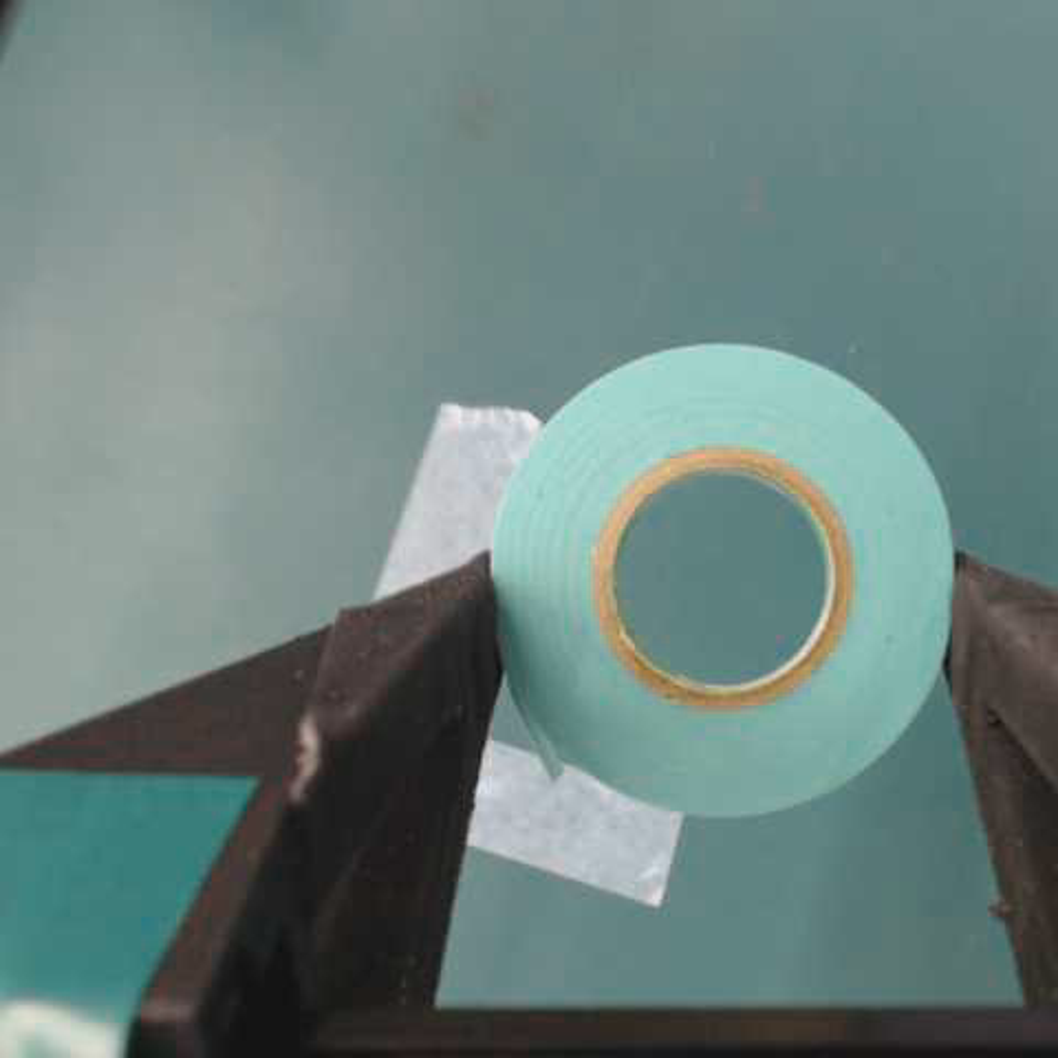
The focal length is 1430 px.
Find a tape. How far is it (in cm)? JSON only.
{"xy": [765, 743], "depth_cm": 15.3}
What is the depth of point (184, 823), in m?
0.083
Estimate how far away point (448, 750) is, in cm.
13.5
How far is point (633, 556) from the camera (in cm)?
24.8
